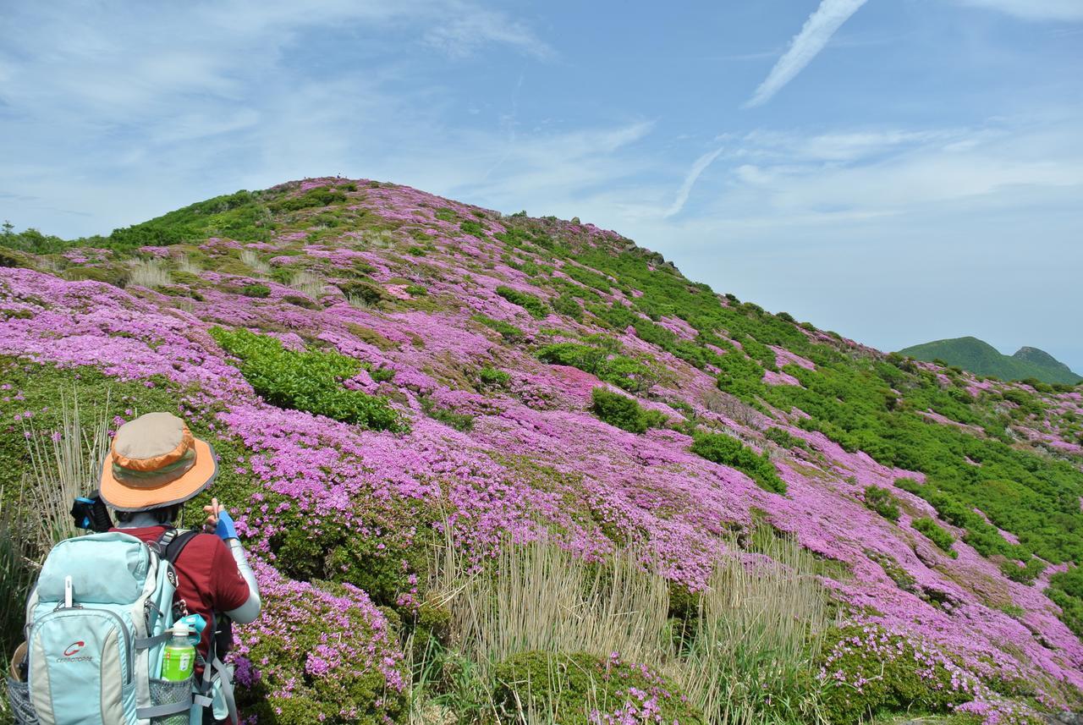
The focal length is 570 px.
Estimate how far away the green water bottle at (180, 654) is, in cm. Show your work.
Endpoints: (180, 620), (174, 682)
Physical size ~ 23.9 cm
Size in pixels = sqrt((180 - 174)**2 + (682 - 620)**2) = 62 px
Distance from the camera = focal length * physical size / size in pixels = 570 * 23.9 / 62 = 219.7 cm
